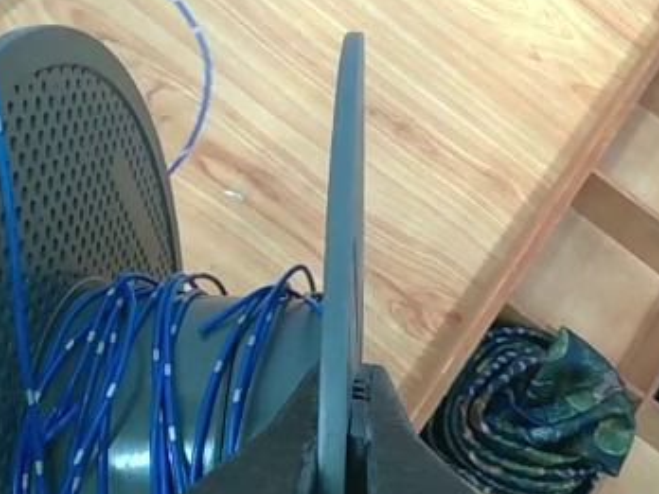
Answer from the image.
Operator: which one closer to camera, pixel (222, 275) or pixel (603, 21)? Return JSON.
Robot: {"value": "pixel (222, 275)"}
Operator: Say the depth of pixel (398, 477). Give it in inches. No need to be exact. Return JSON.
Robot: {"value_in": 4}
Operator: Is pixel (343, 351) more remote from the camera than pixel (63, 169)? Return JSON.
Robot: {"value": false}
